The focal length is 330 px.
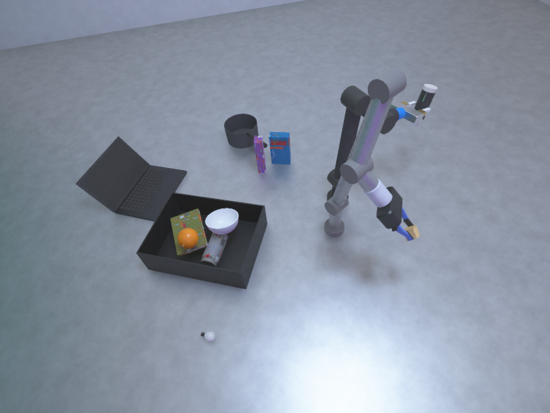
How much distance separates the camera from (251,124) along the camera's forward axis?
5.827ft

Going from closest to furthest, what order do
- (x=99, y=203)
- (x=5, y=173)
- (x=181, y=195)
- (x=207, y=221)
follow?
(x=207, y=221) → (x=181, y=195) → (x=99, y=203) → (x=5, y=173)

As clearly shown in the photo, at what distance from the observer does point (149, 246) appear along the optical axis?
1.262m

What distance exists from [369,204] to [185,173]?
87.0 cm

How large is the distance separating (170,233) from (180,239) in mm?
212

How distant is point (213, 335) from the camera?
3.538 ft

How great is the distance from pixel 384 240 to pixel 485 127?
0.909m

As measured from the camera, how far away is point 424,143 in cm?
162.8

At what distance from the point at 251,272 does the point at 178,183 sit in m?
0.606

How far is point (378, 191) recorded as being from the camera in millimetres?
887

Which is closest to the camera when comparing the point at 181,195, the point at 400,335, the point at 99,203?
the point at 400,335

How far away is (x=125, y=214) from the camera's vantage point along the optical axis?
1.463 meters

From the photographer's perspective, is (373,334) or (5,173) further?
(5,173)

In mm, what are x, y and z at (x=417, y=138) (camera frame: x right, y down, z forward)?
(712, -338, 1655)

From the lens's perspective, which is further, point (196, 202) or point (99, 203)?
point (99, 203)

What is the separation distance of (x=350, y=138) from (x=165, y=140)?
1080mm

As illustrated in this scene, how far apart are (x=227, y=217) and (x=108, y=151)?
2.192 ft

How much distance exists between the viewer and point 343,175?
0.885m

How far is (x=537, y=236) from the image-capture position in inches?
49.19

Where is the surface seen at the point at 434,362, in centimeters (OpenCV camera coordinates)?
(48.2, 46.9, 100.0)

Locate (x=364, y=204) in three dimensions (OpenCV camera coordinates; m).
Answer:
(0.382, -0.010, 1.413)

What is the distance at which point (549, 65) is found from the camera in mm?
1991
